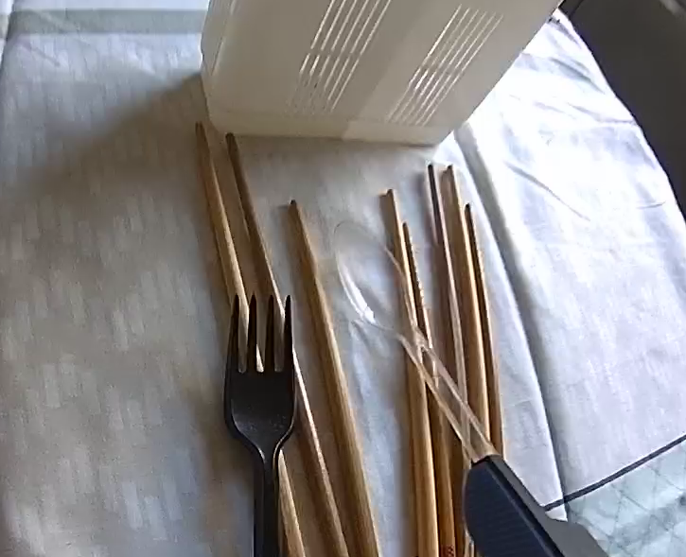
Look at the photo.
Please tell me whether point (659,414) or point (423,369) is farther from the camera.
point (659,414)

In this image, is point (275,242) over 10 cm away from the camera? (Y/N)
Y

As seen in the photo, which lies farther from the camera: point (360,513) or point (447,337)?
point (447,337)

Judging from the image, how far is point (659,414) from point (360,513)? Roughly is fine.
about 20 cm

Check whether point (623,50) lies at a greater depth than point (445,232). (Y/N)
Y

Could you work out the distance between point (275,242) and point (445,232)? Roughly is fine.
about 9 cm

